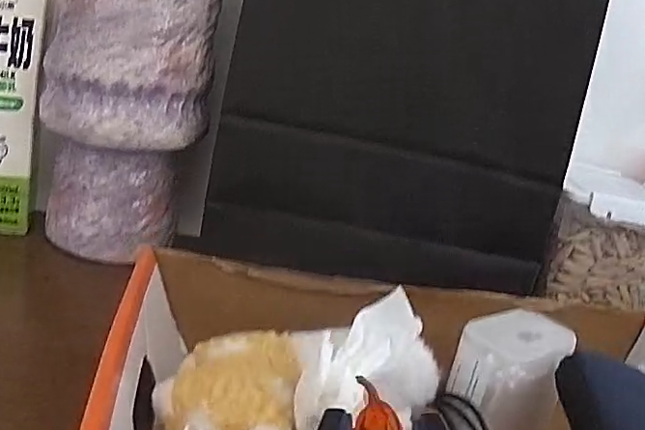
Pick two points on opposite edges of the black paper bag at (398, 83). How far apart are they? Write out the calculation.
True size ≈ 25.1 cm
Edge pixels: (233, 45), (577, 125)
Apparent size = √((577 - 233)² + (125 - 45)²) = 353 px
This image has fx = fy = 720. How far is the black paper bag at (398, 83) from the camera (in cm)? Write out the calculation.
Distance from the camera = focal length × true size / apparent size = 720 × 25.1 / 353 = 51.2 cm
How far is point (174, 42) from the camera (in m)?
0.474
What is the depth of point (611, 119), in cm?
62.9
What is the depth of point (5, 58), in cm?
47.9
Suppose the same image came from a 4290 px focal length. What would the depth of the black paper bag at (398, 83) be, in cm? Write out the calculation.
Distance from the camera = focal length × true size / apparent size = 4290 × 25.1 / 353 = 305.0 cm
